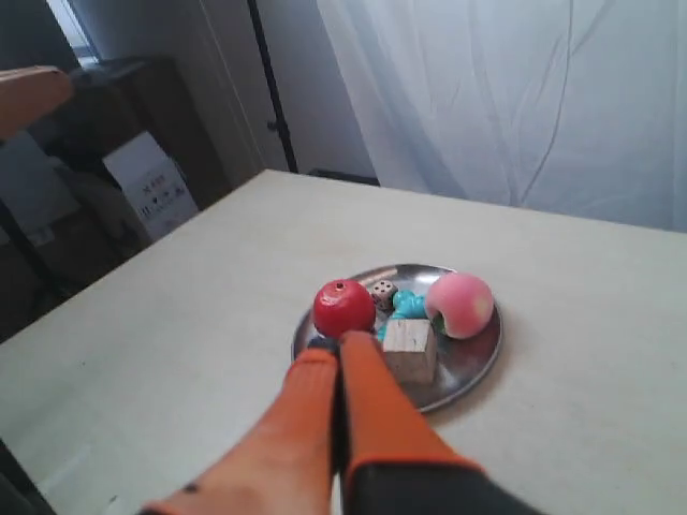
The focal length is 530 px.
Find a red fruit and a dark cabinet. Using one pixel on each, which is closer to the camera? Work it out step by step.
Red fruit: at (344, 307), depth ≈ 65.1 cm
Dark cabinet: at (162, 119), depth ≈ 192.7 cm
Depths: 65.1 < 192.7
Closer to the camera: red fruit
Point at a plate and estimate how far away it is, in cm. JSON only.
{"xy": [472, 366], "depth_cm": 59.2}
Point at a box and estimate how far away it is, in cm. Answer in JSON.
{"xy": [151, 188], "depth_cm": 182.3}
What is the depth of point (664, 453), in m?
0.468
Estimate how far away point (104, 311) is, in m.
0.914
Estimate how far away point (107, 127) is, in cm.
177.6
